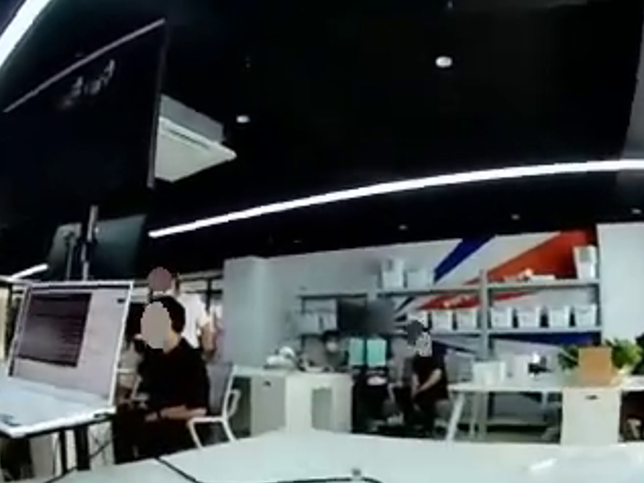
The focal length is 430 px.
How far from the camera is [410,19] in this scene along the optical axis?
2319 millimetres

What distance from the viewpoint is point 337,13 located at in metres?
2.329

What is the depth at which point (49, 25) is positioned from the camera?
2089 mm

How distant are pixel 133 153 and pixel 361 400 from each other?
3.807 m

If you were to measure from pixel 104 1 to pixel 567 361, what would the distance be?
389.0 cm

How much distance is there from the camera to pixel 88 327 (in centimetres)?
73.7

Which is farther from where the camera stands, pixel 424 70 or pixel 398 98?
pixel 398 98

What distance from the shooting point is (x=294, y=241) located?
5.849 m

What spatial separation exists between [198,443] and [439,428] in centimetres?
279.0

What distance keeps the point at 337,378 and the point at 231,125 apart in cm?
250.2

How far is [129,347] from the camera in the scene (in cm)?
253.0

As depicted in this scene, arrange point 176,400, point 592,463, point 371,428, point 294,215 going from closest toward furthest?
point 592,463 → point 176,400 → point 371,428 → point 294,215

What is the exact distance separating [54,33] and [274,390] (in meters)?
3.200

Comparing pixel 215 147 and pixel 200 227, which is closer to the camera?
pixel 215 147

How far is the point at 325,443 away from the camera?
1011mm

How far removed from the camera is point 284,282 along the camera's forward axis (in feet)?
18.892

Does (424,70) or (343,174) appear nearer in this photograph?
(424,70)

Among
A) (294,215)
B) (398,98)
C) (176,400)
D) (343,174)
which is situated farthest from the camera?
(294,215)

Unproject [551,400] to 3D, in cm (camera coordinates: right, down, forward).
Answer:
(231.2, 155.1, 367.4)

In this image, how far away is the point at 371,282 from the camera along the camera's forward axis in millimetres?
5395

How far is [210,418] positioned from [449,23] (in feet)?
8.863

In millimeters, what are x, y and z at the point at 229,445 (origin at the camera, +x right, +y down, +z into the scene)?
(-233, 485, 942)

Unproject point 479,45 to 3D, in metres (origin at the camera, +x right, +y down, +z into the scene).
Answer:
(0.979, -1.301, 2.452)
